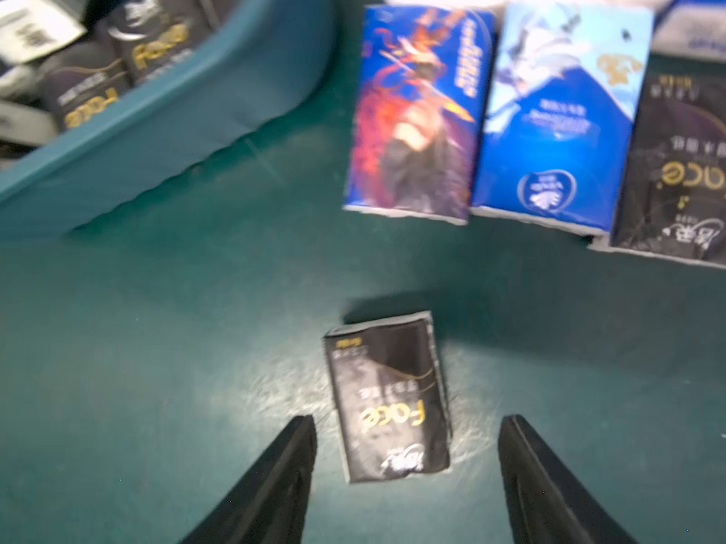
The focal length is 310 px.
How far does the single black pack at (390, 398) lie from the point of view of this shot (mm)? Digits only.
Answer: 135
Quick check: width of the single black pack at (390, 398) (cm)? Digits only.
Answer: 4.9
